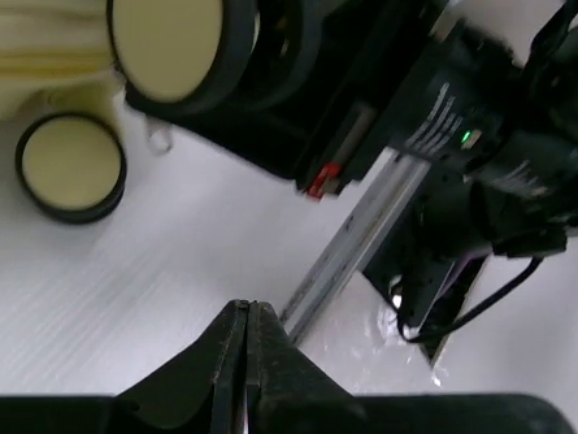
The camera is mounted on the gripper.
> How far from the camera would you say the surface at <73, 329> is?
26.9 centimeters.
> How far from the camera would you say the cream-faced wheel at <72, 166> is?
27.5 centimeters.
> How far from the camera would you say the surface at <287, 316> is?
36.0 centimeters.
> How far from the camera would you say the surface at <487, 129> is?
22.3 centimeters.
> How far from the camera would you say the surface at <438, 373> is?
43.2 centimeters.
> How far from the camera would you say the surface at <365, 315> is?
40.3 centimeters.
